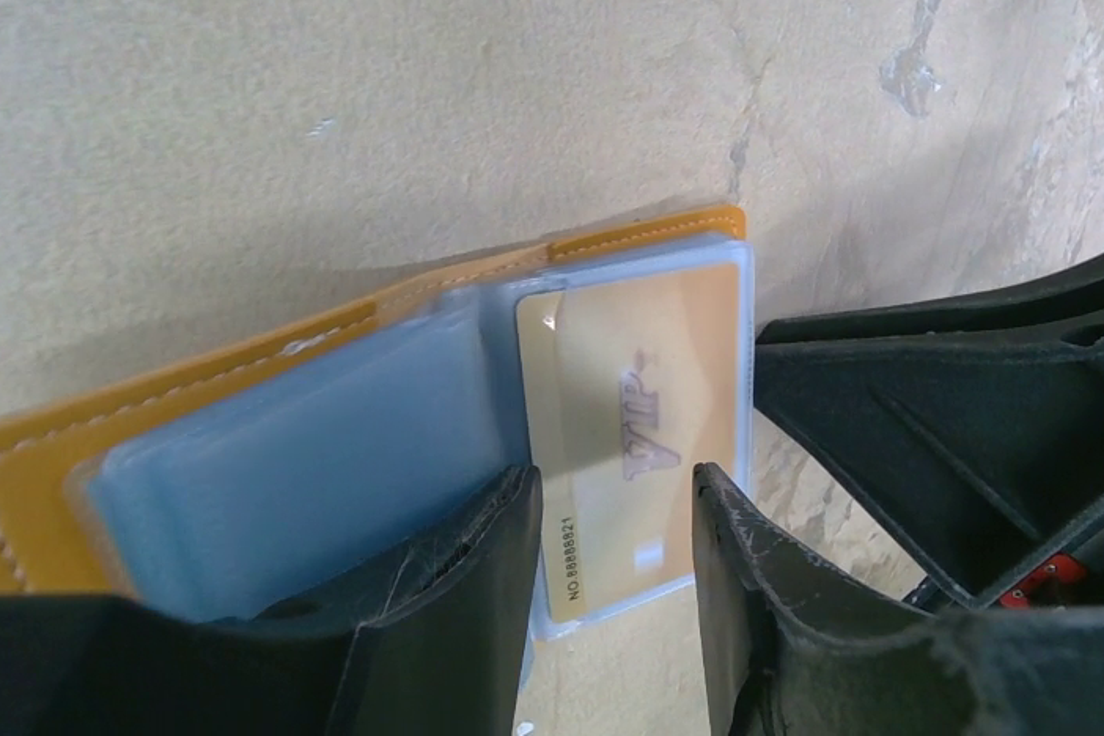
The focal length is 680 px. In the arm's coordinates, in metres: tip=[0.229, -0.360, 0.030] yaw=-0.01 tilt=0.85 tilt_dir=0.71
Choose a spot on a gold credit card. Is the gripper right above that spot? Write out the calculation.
Gold credit card: at (628, 343)
Going straight down, the gripper lands at: (591, 465)
Gap right in the image ≈ 0.009 m
Gap up in the image ≈ 0.028 m
Image right, in the arm's axes = (cos(yaw), sin(yaw)) = (cos(-0.01), sin(-0.01)) = (1.000, -0.010)
Image up, in the arm's axes = (-sin(yaw), cos(yaw)) = (0.010, 1.000)
Move = gap right × image right + gap up × image up = 0.009 × (1.000, -0.010) + 0.028 × (0.010, 1.000) = (0.009, 0.028) m
Target = tip + move = (0.229, -0.360) + (0.009, 0.028) = (0.238, -0.332) m
Length of the move = √(0.009² + 0.028²) = 0.029 m
Lined up (within 0.02 m)? 0.029 ≥ 0.02, so no
